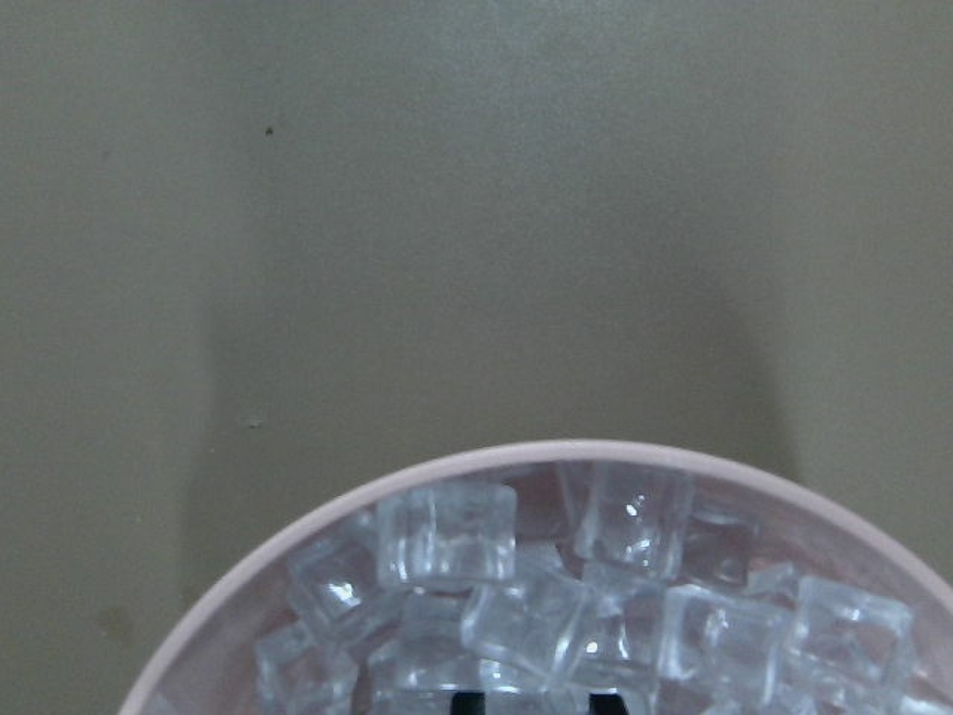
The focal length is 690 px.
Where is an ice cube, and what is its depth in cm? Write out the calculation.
Location: (444, 535)
Opposite edges: (378, 536), (514, 536)
Size in the image = 514 - 378 = 136 px
Actual size ~ 2.9 cm
Depth = focal length * actual size / size in the image = 690 * 2.9 / 136 = 14.7 cm
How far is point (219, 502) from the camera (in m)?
0.23
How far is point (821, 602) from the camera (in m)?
0.15
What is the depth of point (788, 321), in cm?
22.4
